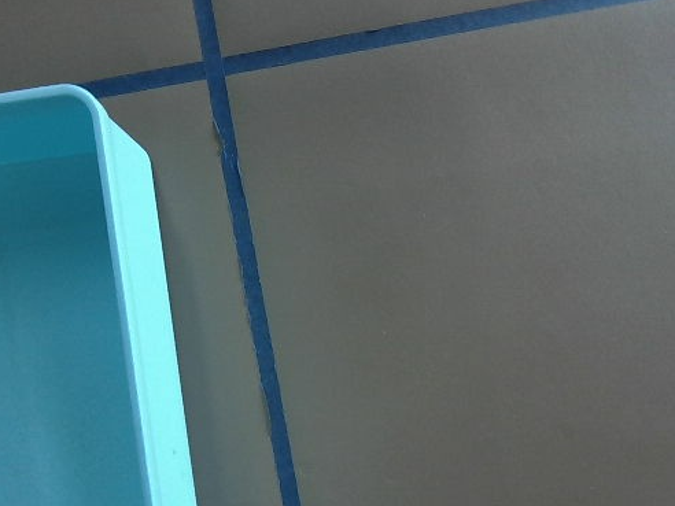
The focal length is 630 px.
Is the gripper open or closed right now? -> Can't tell, no gripper in view
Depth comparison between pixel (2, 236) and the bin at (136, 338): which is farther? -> pixel (2, 236)
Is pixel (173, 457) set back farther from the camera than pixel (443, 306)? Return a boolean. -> false
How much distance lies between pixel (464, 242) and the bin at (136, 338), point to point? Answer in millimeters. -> 186
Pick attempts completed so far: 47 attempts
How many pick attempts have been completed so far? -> 47 attempts
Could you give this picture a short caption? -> Teal bin beside crossed blue tape
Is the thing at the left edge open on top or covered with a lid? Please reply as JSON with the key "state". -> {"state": "open"}
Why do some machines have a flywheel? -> A flywheel stores rotational energy and helps keep the machine's speed steady.
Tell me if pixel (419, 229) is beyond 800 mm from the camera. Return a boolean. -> false
